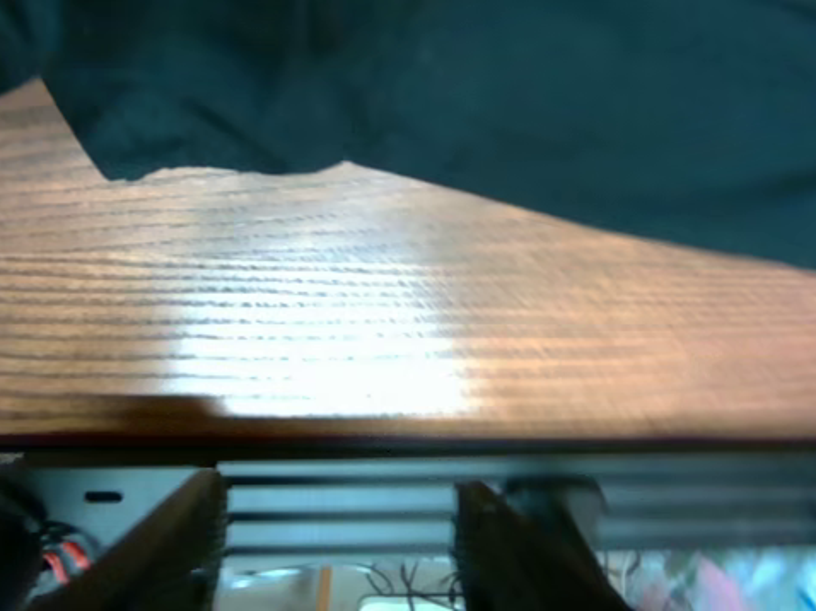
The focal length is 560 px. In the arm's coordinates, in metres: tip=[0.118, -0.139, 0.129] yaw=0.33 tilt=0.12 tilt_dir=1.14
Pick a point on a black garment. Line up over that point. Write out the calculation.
Black garment: pixel (671, 118)
Where the gripper would land: (314, 265)
Offset right in the picture ~ 0.136 m
Offset up in the picture ~ 0.058 m
Picture right, in the arm's axes = (cos(yaw), sin(yaw)) = (cos(0.33), sin(0.33)) = (0.946, 0.324)
Picture up, in the arm's axes = (-sin(yaw), cos(yaw)) = (-0.324, 0.946)
Move = offset right * picture right + offset up * picture up = 0.136 * (0.946, 0.324) + 0.058 * (-0.324, 0.946) = (0.110, 0.099) m
New position = tip + move = (0.118, -0.139) + (0.110, 0.099) = (0.228, -0.040) m
Length of the move = sqrt(0.110**2 + 0.099**2) = 0.148 m
Lined up before moving (within 0.02 m)? 0.148 >= 0.02, so no
